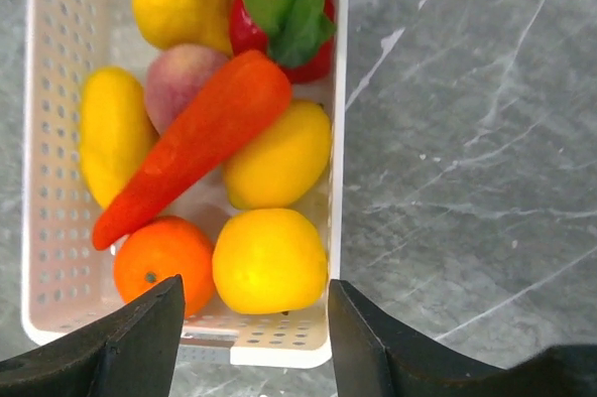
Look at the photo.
Quick check: fingertips to the red pepper seen at column 292, row 37, along the approach axis, how far? [cm] Round it. Digits only. Answer: 16
sideways move needed to align with the orange seen at column 168, row 249? [cm] Round it. Digits only. Count right as positive. Answer: -6
Does the hand's line of travel pass the red pepper seen at column 292, row 37 at a distance of 3 cm or less? Answer: yes
how far forward must the claw go to be level with the white slotted basket seen at column 82, row 28
[cm] Round it. Digits only. Answer: 25
Distance of the carrot seen at column 242, row 99 from the gripper fingertips? [cm] Round it. Digits only. Answer: 14
Still short of the orange seen at column 168, row 249 after the jaws advance 20 cm straight ahead? Answer: no
gripper to the white slotted basket seen at column 82, row 28: go left or go right? Answer: left
